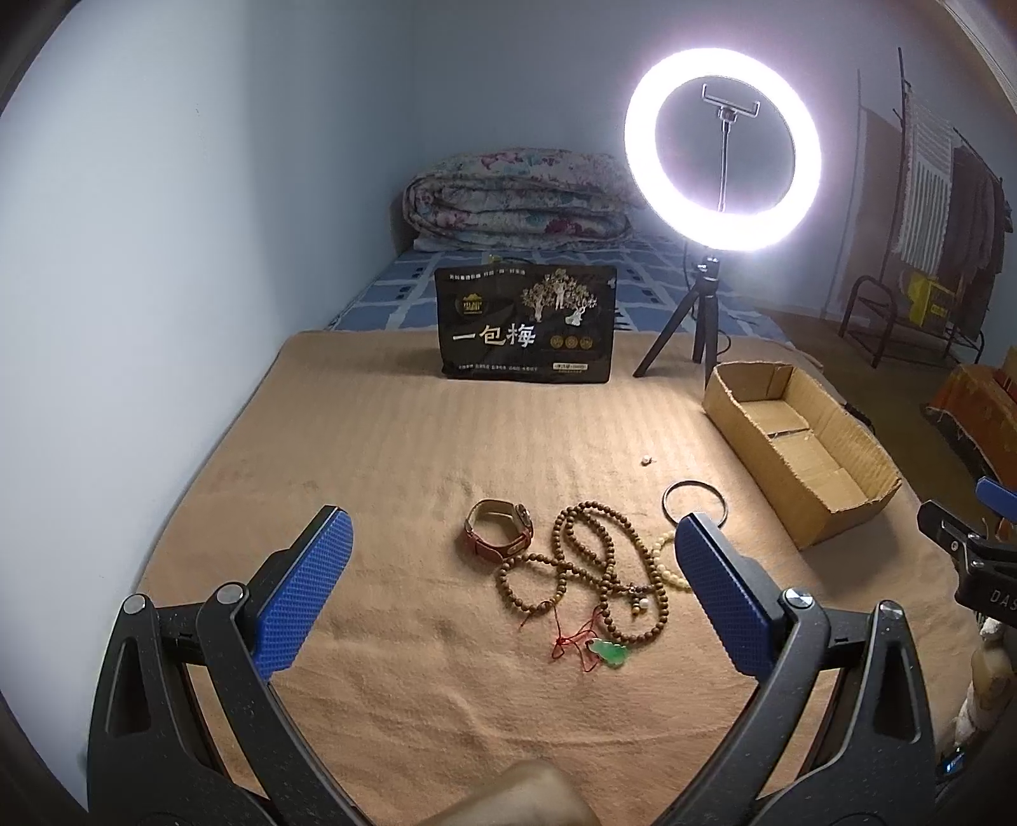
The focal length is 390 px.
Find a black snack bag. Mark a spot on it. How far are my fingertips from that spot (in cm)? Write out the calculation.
Where the fingertips would meet: pixel (508, 503), depth ≈ 13.1 cm
Black snack bag: pixel (526, 324), depth ≈ 51.9 cm
Ahead = object depth − fingertip depth = 51.9 − 13.1 = 38.8 cm
Right of the fingertips ≈ 2.3 cm
Down from the fingertips ≈ -13.7 cm
Total distance = √(ahead² + right² + down²) = √(38.8² + 2.3² + (-13.7)²) = 41.2 cm
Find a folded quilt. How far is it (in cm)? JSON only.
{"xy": [518, 197], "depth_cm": 107.5}
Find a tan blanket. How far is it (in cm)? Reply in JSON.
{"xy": [395, 458], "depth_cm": 41.5}
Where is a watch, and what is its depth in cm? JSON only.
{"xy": [499, 535], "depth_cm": 33.7}
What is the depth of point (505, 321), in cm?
51.9
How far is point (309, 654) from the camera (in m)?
0.229
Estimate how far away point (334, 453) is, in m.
0.418
